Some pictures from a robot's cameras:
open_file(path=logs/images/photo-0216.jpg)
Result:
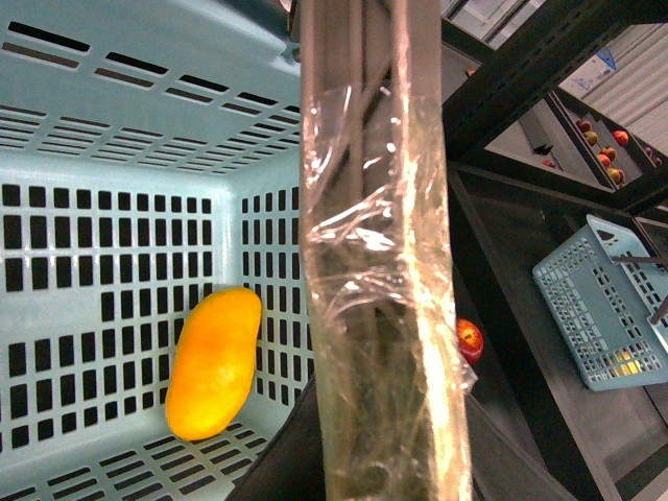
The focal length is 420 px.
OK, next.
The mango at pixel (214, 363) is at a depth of 301 millimeters.
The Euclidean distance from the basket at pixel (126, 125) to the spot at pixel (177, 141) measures 34 millimeters.
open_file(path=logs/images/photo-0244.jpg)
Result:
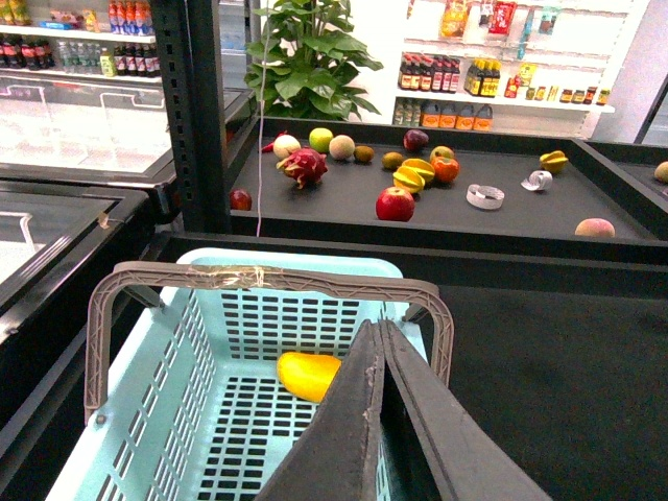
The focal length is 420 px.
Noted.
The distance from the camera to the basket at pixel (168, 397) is 447 millimeters.
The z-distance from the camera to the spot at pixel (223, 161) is 800 millimeters.
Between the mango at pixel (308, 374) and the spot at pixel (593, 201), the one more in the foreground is the mango at pixel (308, 374).
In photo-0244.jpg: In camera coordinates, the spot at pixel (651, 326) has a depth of 785 millimeters.
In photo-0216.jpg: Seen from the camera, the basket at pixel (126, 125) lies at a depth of 230 millimeters.
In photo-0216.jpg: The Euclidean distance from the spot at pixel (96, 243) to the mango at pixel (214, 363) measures 123 millimeters.
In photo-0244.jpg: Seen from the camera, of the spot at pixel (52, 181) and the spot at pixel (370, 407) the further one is the spot at pixel (52, 181).
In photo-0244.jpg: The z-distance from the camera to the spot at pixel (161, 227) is 826 millimeters.
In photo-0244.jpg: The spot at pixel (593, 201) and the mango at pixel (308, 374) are 1120 millimeters apart.
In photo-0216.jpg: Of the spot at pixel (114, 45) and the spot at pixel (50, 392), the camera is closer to the spot at pixel (114, 45).
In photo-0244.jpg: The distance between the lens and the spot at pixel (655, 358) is 716 millimeters.
